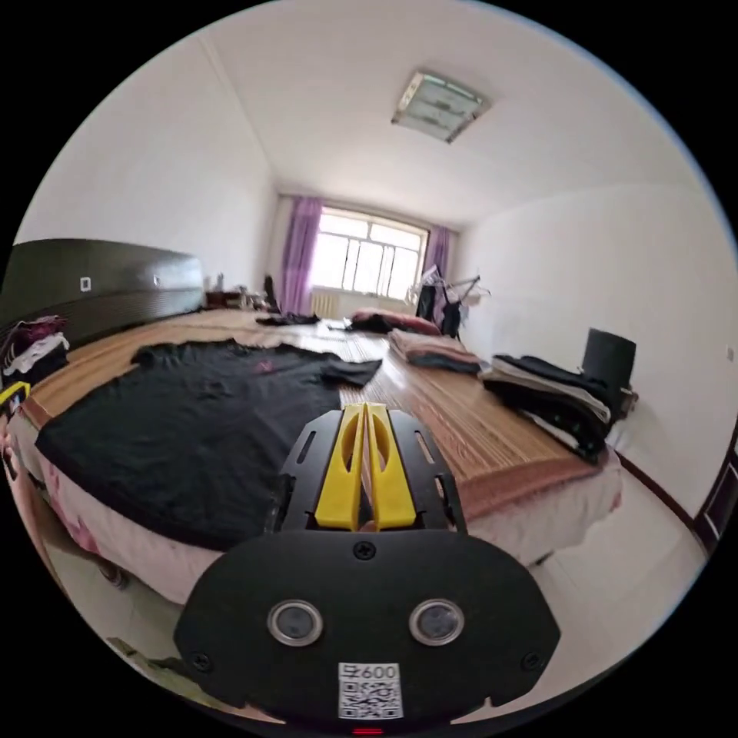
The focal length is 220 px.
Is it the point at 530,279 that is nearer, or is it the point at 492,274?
the point at 530,279

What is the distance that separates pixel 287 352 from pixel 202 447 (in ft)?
2.20

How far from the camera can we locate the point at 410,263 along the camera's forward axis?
16.455 ft

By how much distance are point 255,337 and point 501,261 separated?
4548 millimetres

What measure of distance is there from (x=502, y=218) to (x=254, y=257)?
5101 millimetres

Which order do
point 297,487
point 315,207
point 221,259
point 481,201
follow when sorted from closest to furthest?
point 297,487 < point 221,259 < point 481,201 < point 315,207

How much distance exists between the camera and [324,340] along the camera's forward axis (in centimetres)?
131.9

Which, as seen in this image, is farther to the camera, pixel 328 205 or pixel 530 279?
pixel 328 205

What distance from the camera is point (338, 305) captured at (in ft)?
16.23

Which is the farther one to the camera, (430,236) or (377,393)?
(430,236)

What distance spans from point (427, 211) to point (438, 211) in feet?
0.83

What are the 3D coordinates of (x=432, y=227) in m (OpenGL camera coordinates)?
(1.718, 3.833, -4.618)

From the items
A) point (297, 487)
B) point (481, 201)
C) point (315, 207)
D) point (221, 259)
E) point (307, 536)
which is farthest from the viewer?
point (315, 207)

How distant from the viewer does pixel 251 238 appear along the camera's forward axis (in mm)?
3176

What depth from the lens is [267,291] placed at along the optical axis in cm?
432.1

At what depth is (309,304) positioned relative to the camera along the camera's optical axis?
4.70 m

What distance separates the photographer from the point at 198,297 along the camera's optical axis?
2012 millimetres

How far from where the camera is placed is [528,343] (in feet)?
9.77

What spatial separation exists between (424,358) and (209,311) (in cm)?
236.5

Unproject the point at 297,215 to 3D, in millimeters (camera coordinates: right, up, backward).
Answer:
(-1534, 3628, -3935)

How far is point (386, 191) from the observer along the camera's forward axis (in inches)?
137.01

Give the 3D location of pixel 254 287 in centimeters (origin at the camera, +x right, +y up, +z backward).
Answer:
(-223.0, 180.3, -379.5)

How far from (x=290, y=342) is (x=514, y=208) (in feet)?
16.14
